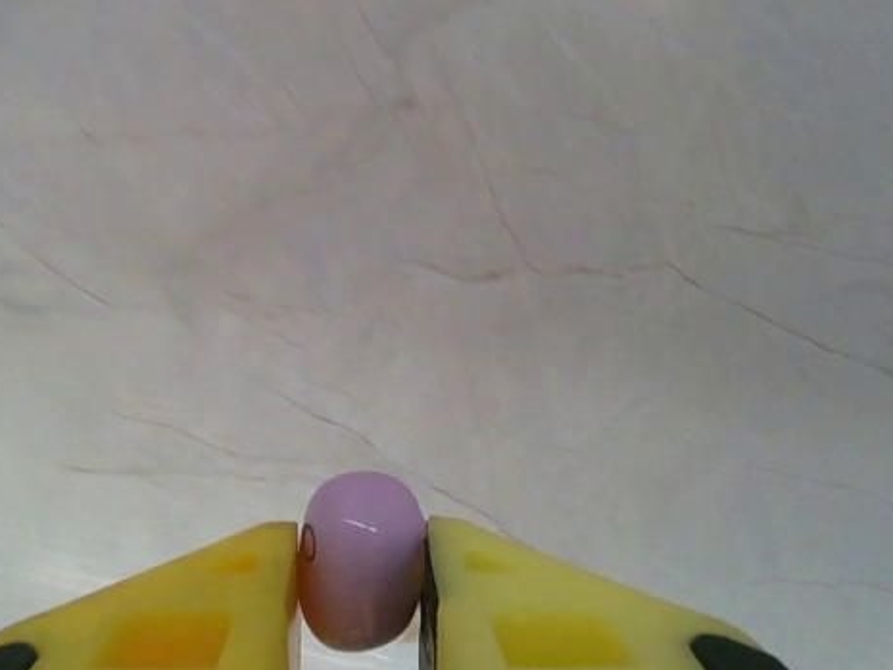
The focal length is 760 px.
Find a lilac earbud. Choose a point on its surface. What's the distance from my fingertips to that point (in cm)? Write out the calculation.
Where the fingertips would meet: at (360, 561), depth: about 9.3 cm
Lilac earbud: at (363, 528), depth: about 8.2 cm
Ahead = object depth - fingertip depth = 8.2 - 9.3 = -1.1 cm
Right of the fingertips: about 0.0 cm
Down from the fingertips: about -0.8 cm
Straight-line distance = sqrt(ahead^2 + right^2 + down^2) = sqrt((-1.1)^2 + 0.0^2 + (-0.8)^2) = 1.4 cm
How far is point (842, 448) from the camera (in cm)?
18.9
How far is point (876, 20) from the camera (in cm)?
19.5
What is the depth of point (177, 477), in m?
0.218
